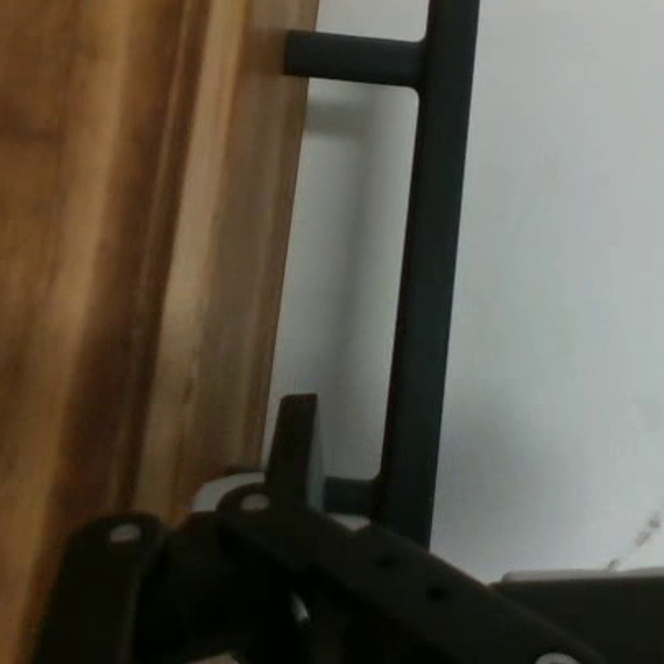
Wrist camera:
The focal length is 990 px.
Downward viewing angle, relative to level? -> 78 degrees
